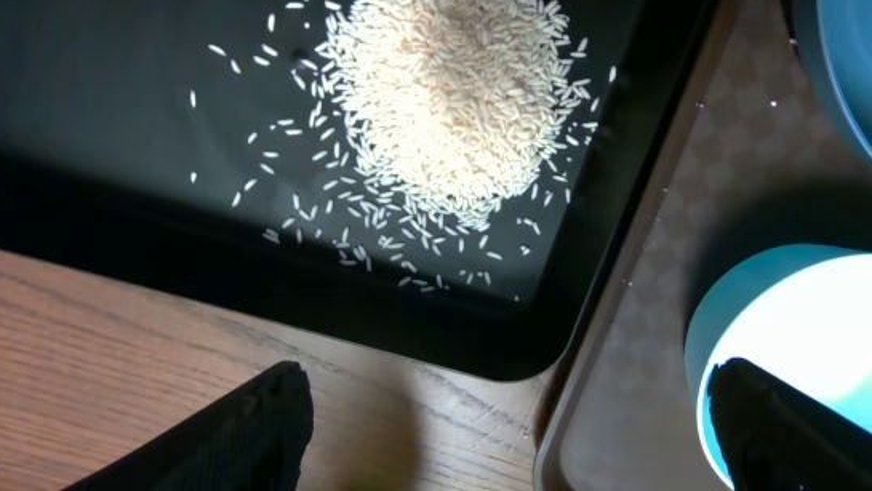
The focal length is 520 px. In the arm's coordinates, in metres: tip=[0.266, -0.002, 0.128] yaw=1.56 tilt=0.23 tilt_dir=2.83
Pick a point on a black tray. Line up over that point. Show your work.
Black tray: at (104, 211)
Where the gripper would land: (484, 210)
Offset right in the image ≈ -0.159 m
Offset up in the image ≈ -0.001 m
Image right, in the arm's axes = (cos(yaw), sin(yaw)) = (cos(1.56), sin(1.56)) = (0.011, 1.000)
Image up, in the arm's axes = (-sin(yaw), cos(yaw)) = (-1.000, 0.011)
Move = offset right × image right + offset up × image up = -0.159 × (0.011, 1.000) + (-0.001) × (-1.000, 0.011) = (-0.001, -0.159) m
Goal = tip + move = (0.266, -0.002) + (-0.001, -0.159) = (0.265, -0.161) m
Length of the move = √((-0.001)² + (-0.159)²) = 0.159 m
Lined up already (within 0.02 m)? 0.159 ≥ 0.02, so no
